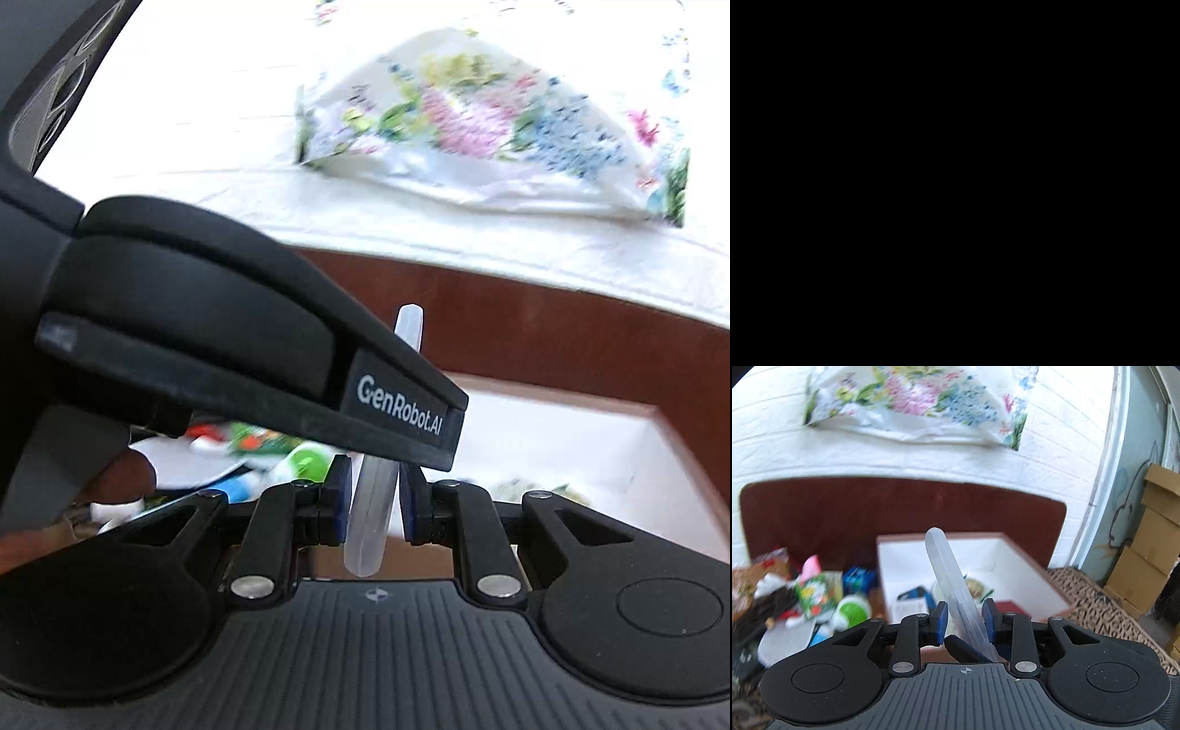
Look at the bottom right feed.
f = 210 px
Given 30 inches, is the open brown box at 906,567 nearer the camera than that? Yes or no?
Yes.
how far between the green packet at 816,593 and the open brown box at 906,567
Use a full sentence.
In the real scene, the green packet at 816,593 and the open brown box at 906,567 are separated by 8.4 inches, point to point.
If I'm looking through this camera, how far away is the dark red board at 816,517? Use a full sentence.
The picture puts the dark red board at 816,517 at a depth of 12.9 inches.
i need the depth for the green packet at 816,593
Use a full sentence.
The picture puts the green packet at 816,593 at a depth of 10.9 inches.
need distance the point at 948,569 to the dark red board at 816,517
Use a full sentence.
The distance from the point at 948,569 to the dark red board at 816,517 is 13.3 inches.
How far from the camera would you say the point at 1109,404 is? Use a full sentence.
Along the camera's viewing axis, the point at 1109,404 is 19.8 inches out.
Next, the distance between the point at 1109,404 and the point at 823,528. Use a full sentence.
Measured in 3D, the distance from the point at 1109,404 to the point at 823,528 is 40.1 inches.
